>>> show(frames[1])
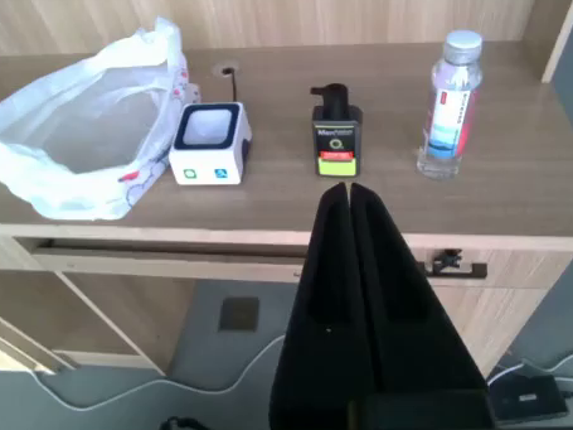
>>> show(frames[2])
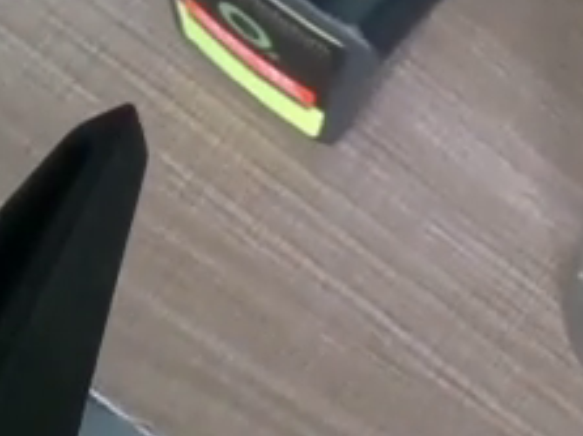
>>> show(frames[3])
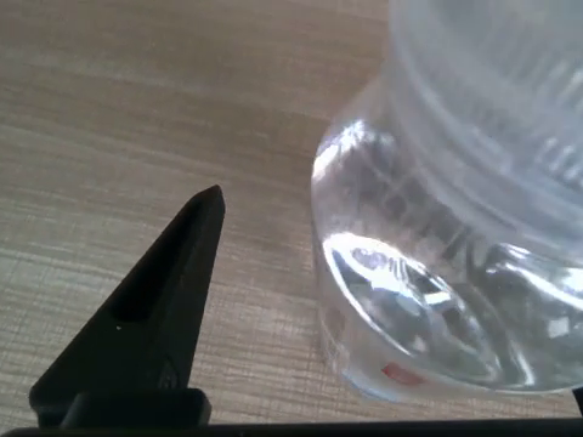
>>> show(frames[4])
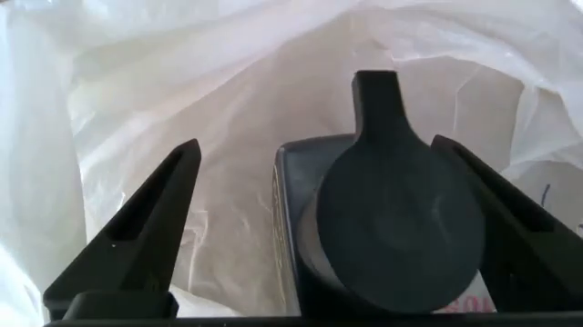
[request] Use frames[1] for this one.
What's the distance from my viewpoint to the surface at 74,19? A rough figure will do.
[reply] 746mm from the camera.
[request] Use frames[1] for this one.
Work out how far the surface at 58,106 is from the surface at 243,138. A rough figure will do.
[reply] Straight line: 307mm.
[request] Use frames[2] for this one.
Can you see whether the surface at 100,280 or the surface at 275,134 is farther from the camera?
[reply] The surface at 275,134 sits farther back.
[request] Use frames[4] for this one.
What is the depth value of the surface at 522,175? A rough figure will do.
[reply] That's 209mm.
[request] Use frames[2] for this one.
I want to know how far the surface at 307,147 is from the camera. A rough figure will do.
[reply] Approximately 271mm.
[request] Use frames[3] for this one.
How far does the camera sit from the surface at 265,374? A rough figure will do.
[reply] About 195mm from the camera.
